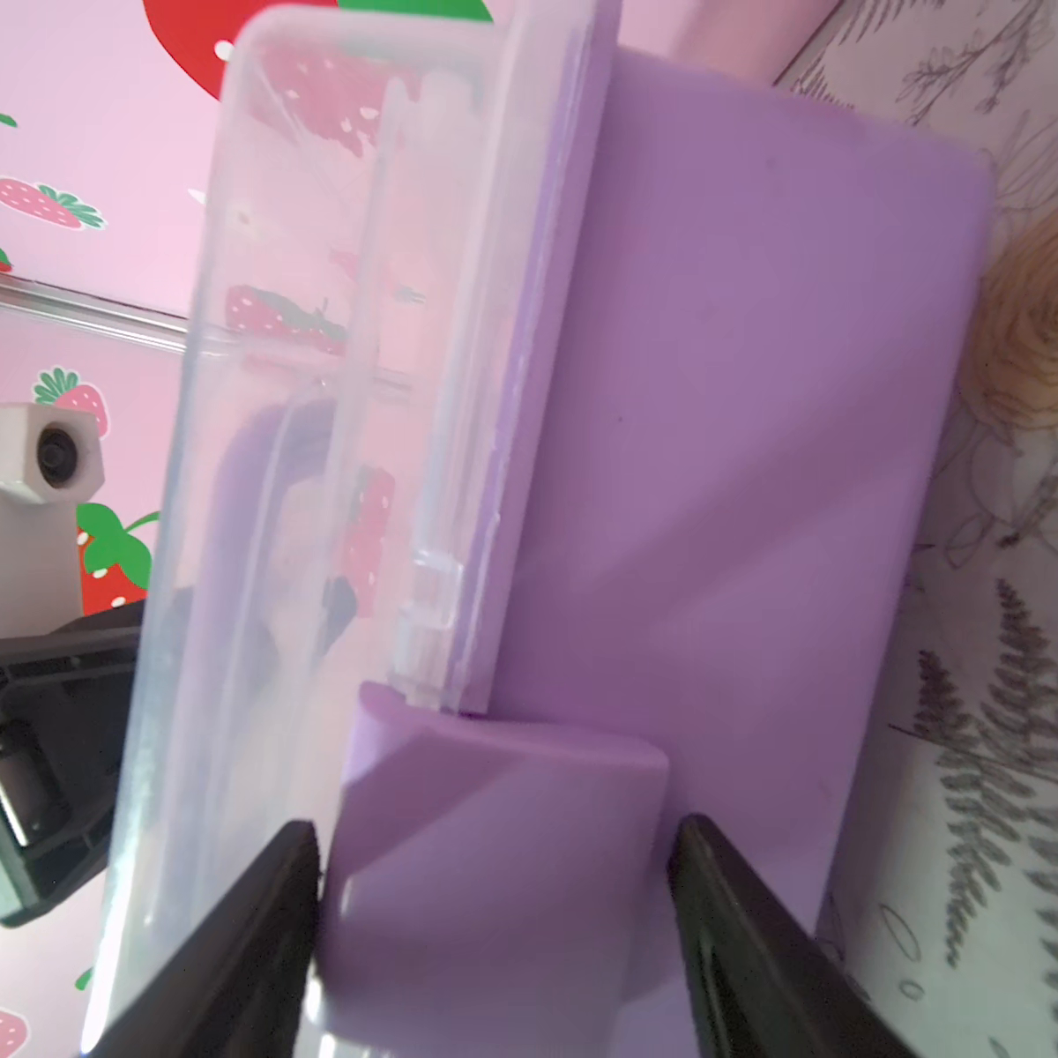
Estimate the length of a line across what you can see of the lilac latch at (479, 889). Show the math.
Physical size ≈ 4.3 cm
Endpoints: (329, 861), (635, 919)
Apparent size = √((635 - 329)² + (919 - 861)²) = 311 px
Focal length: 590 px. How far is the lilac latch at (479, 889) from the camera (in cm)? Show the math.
Depth = focal length · physical size / apparent size = 590 · 4.3 / 311 = 8.2 cm
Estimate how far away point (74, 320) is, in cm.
70.6
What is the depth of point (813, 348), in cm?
8.7
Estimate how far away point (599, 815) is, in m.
0.081
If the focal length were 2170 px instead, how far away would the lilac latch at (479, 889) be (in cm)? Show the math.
Depth = focal length · physical size / apparent size = 2170 · 4.3 / 311 = 30.0 cm
